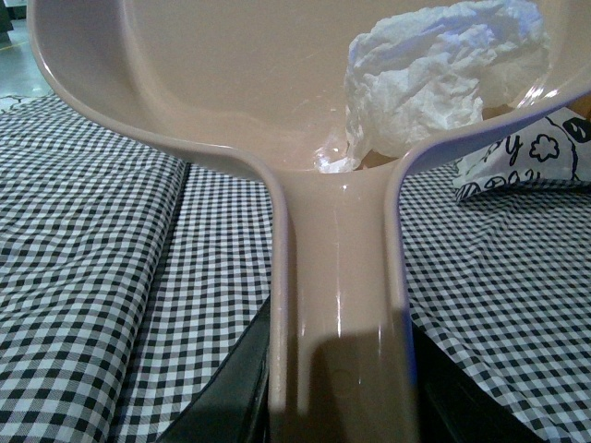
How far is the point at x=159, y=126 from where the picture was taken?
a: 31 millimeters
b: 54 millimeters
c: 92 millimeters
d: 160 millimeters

d: 160 millimeters

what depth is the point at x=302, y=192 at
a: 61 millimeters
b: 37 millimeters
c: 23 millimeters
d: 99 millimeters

d: 99 millimeters

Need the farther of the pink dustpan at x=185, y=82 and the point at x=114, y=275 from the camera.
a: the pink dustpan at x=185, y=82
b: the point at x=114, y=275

b: the point at x=114, y=275

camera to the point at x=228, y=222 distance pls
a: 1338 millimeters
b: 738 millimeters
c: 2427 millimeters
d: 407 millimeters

b: 738 millimeters

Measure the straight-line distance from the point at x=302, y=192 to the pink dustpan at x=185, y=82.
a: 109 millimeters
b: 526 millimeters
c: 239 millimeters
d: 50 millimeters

a: 109 millimeters

